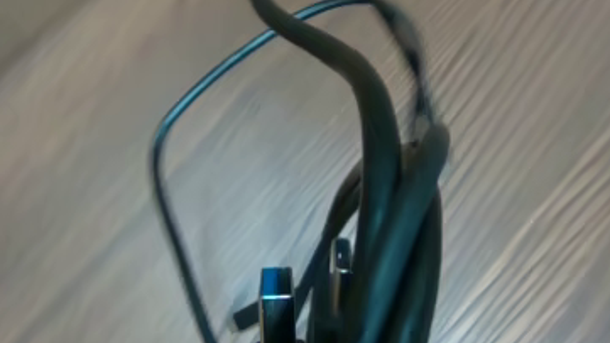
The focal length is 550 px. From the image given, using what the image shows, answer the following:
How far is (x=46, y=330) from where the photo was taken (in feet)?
1.18

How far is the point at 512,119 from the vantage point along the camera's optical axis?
406 mm

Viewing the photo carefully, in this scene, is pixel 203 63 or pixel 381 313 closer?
pixel 381 313

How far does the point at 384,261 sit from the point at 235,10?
0.41m

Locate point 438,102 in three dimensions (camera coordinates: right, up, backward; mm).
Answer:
(100, 51, -412)

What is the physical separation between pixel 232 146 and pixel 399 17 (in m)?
0.17

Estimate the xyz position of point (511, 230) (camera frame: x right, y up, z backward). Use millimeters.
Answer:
(143, -41, -376)

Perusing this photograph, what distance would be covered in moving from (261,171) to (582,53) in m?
0.26

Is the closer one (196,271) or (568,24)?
(196,271)

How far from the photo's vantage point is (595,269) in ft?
1.20

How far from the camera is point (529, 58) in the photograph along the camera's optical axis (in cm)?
42.4

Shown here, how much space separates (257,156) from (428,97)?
0.443 ft

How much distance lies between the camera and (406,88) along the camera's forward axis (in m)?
0.42

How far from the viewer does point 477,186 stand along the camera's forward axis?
0.39 m

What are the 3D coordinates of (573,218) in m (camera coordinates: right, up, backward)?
(0.188, -0.033, -0.378)

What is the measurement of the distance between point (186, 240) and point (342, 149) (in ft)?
0.42

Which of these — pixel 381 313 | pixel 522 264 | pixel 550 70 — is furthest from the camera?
pixel 550 70

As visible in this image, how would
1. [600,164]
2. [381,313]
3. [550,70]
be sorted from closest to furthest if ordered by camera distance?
[381,313], [600,164], [550,70]

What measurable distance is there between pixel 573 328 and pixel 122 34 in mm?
393

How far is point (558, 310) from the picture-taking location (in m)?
0.36

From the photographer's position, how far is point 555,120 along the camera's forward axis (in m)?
0.41

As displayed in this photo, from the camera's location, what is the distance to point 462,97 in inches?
16.29

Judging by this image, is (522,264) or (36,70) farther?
(36,70)
